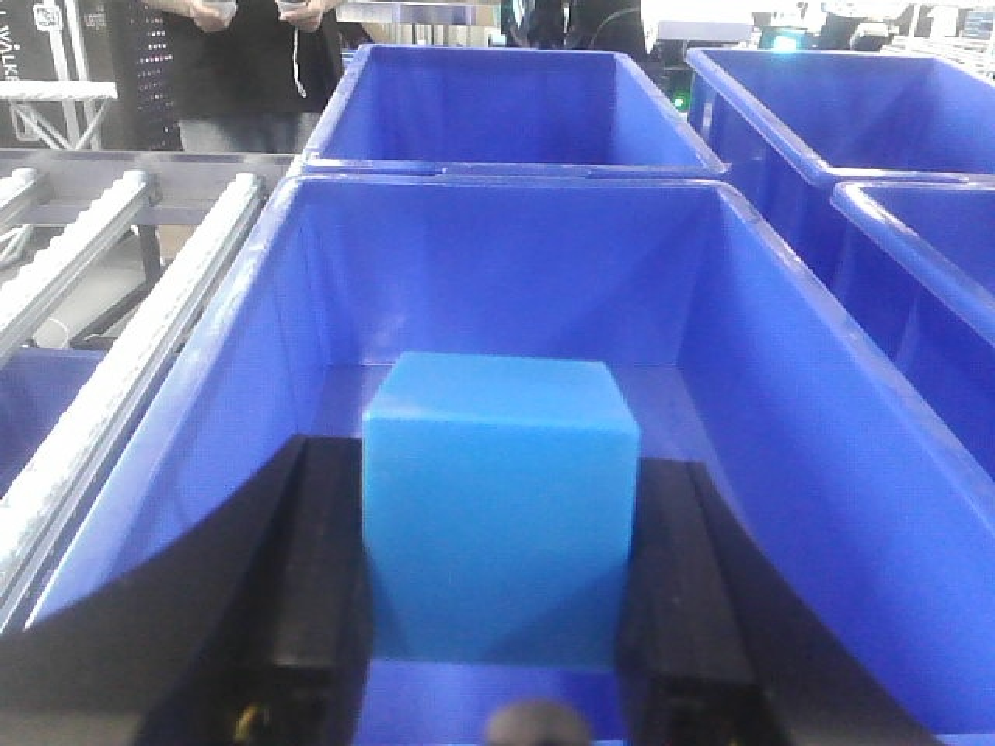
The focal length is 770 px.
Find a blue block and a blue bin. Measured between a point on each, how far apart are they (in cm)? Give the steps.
Blue block: pixel (499, 459), depth ≈ 9.3 cm
Blue bin: pixel (412, 109), depth ≈ 100.4 cm
Gap across the image ≈ 32.5 cm
Depth gap = 100.4 - 9.3 = 91.1 cm
Total distance = √(gap across the image² + depth gap²) = √(32.5² + 91.1²) = 96.7 cm
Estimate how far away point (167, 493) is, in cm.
31.1
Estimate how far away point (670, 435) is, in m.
0.59
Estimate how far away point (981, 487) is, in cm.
30.8
